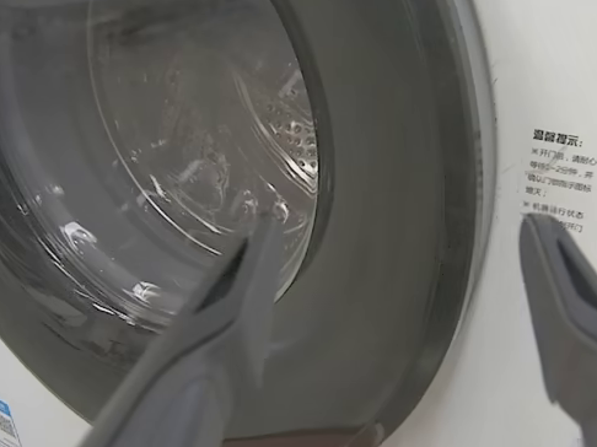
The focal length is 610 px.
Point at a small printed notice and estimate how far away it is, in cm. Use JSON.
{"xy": [559, 174], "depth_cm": 28.2}
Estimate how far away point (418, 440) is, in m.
0.38
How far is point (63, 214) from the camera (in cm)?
48.3
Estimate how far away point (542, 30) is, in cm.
26.3
